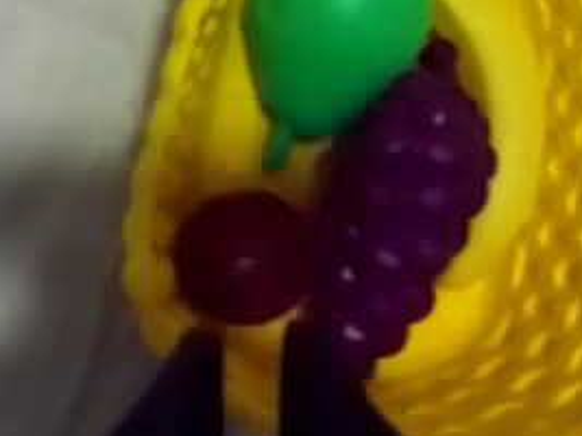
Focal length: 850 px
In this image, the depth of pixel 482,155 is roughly 27.4 cm.
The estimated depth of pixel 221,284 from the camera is 25.6 cm.
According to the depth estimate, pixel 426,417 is 26.9 cm from the camera.
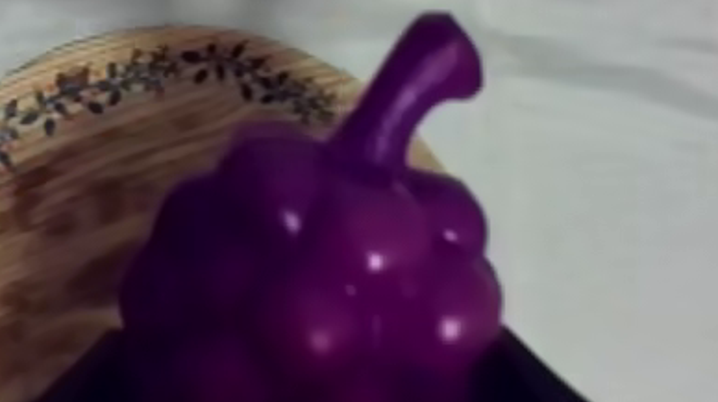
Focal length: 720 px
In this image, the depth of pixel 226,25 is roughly 32.6 cm.
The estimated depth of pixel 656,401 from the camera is 42.0 cm.
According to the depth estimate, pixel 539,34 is 38.0 cm from the camera.
